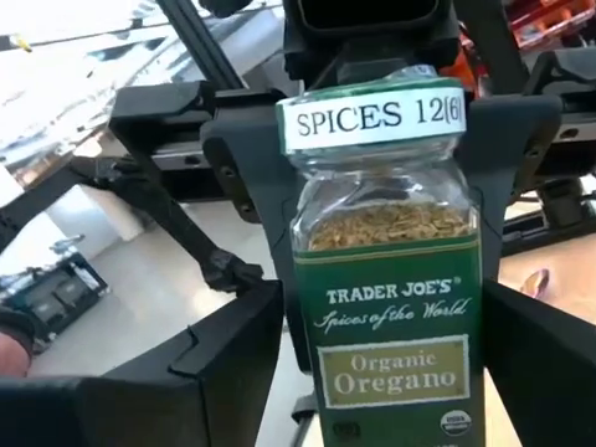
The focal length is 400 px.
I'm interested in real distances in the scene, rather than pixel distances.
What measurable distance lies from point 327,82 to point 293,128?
0.217 feet

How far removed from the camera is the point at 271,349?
9.4 cm

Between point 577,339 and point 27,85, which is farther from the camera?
point 27,85

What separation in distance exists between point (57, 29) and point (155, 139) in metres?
3.60

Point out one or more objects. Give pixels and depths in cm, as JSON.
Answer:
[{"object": "oregano jar", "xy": [386, 279], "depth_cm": 8.5}]

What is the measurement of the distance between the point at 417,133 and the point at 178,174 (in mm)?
117

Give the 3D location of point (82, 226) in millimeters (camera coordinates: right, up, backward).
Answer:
(-2748, -40, -5402)

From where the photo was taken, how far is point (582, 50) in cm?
12.1

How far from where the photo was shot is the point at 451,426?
8.9 centimetres

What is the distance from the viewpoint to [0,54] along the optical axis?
8.709 feet

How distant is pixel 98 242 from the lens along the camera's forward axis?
216.80 inches

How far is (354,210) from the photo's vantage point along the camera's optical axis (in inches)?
3.39

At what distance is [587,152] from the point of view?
151 millimetres

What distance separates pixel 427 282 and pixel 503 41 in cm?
48.6

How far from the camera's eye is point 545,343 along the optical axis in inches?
2.73

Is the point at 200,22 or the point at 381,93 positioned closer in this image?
the point at 381,93

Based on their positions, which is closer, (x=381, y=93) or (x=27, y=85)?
(x=381, y=93)

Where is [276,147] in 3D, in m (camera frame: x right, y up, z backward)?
(-0.006, 0.024, -0.126)
